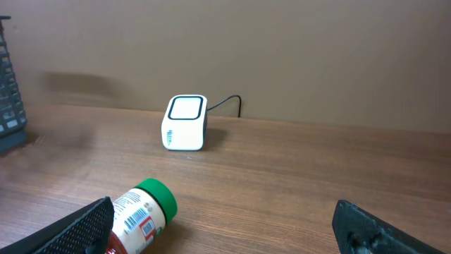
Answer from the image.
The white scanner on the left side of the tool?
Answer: Yes.
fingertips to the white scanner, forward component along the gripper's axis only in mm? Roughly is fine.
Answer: Roughly 361 mm.
